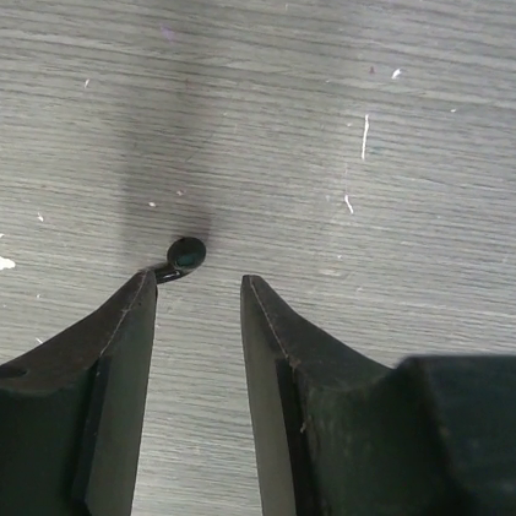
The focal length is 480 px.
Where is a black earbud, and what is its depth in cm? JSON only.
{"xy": [188, 251], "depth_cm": 19.1}
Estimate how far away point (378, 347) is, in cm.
20.9
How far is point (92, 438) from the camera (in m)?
0.065
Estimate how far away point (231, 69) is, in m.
0.174
